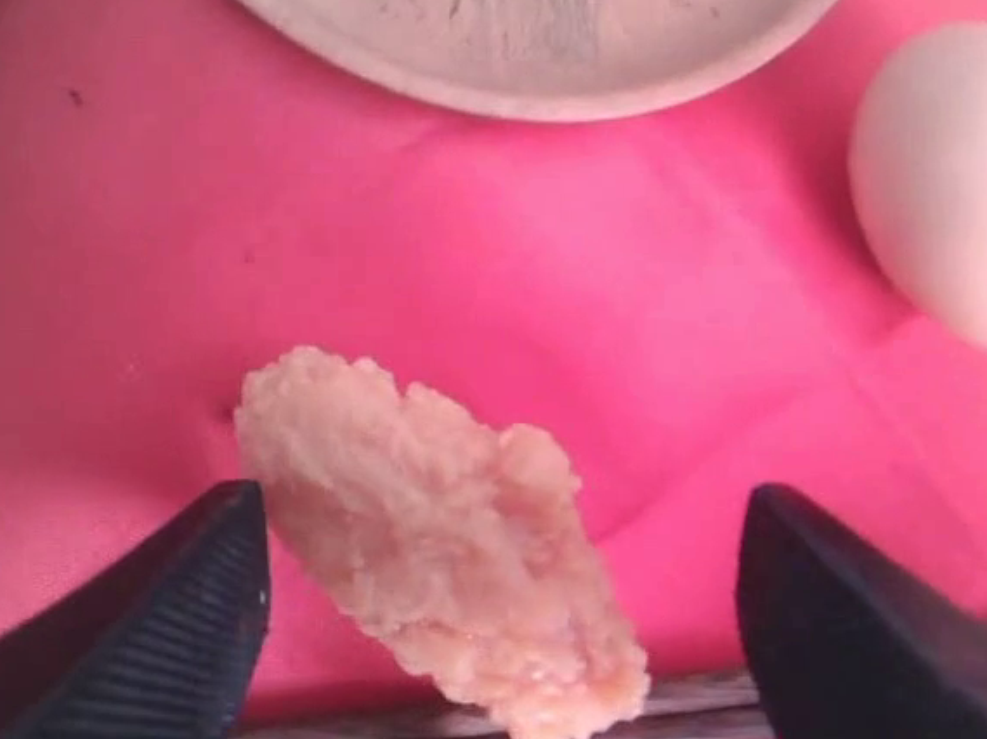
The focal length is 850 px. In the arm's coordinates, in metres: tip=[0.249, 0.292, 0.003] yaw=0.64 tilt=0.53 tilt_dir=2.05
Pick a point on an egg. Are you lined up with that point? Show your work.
Egg: at (965, 184)
Where the gripper would land: (512, 545)
Error right in the picture: about 0.070 m
Error up in the picture: about 0.055 m
Picture right, in the arm's axes = (cos(yaw), sin(yaw)) = (cos(0.64), sin(0.64)) = (0.802, 0.597)
Picture up, in the arm's axes = (-sin(yaw), cos(yaw)) = (-0.597, 0.802)
Move = error right * picture right + error up * picture up = 0.070 * (0.802, 0.597) + 0.055 * (-0.597, 0.802) = (0.023, 0.086) m
New position = tip + move = (0.249, 0.292) + (0.023, 0.086) = (0.272, 0.378) m
Length of the move = sqrt(0.023^2 + 0.086^2) = 0.089 m
Lined up (within 0.02 m)? 0.089 >= 0.02, so no
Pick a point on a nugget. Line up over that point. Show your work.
Nugget: at (437, 550)
Where the gripper would land: (512, 545)
Error right in the picture: about -0.011 m
Error up in the picture: about 0.001 m
Picture right, in the arm's axes = (cos(yaw), sin(yaw)) = (cos(0.64), sin(0.64)) = (0.802, 0.597)
Picture up, in the arm's axes = (-sin(yaw), cos(yaw)) = (-0.597, 0.802)
Move = error right * picture right + error up * picture up = -0.011 * (0.802, 0.597) + 0.001 * (-0.597, 0.802) = (-0.009, -0.006) m
New position = tip + move = (0.249, 0.292) + (-0.009, -0.006) = (0.240, 0.286) m
Length of the move = sqrt((-0.009)^2 + (-0.006)^2) = 0.011 m
Lined up before moving (within 0.02 m)? 0.011 < 0.02, so yes
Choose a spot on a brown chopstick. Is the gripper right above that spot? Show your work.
Brown chopstick: at (346, 727)
Where the gripper would land: (512, 545)
Error right in the picture: about -0.022 m
Error up in the picture: about -0.028 m
Picture right, in the arm's axes = (cos(yaw), sin(yaw)) = (cos(0.64), sin(0.64)) = (0.802, 0.597)
Picture up, in the arm's axes = (-sin(yaw), cos(yaw)) = (-0.597, 0.802)
Move = error right * picture right + error up * picture up = -0.022 * (0.802, 0.597) + (-0.028) * (-0.597, 0.802) = (-0.001, -0.036) m
New position = tip + move = (0.249, 0.292) + (-0.001, -0.036) = (0.248, 0.256) m
Length of the move = sqrt((-0.001)^2 + (-0.036)^2) = 0.036 m
Lined up (within 0.02 m)? 0.036 >= 0.02, so no
